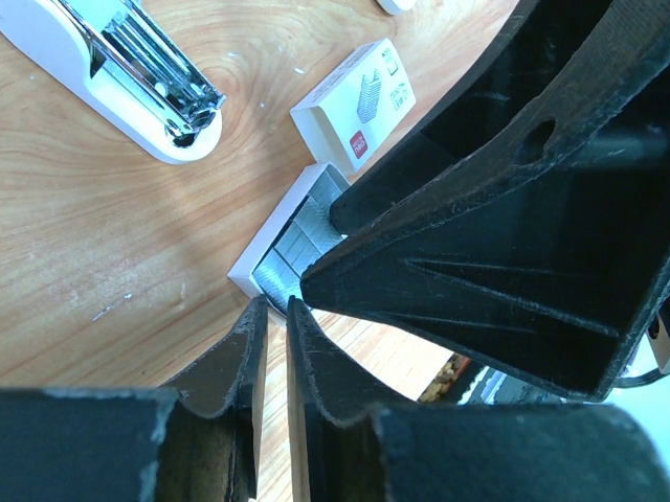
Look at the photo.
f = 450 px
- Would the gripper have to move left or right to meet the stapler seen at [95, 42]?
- Left for the stapler seen at [95, 42].
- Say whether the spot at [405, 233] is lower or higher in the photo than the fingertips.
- The spot at [405, 233] is higher in the photo.
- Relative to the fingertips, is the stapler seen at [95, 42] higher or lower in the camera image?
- In the camera image, the stapler seen at [95, 42] appears higher than the fingertips.
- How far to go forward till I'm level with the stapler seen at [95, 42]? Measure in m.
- Something like 0.026 m.
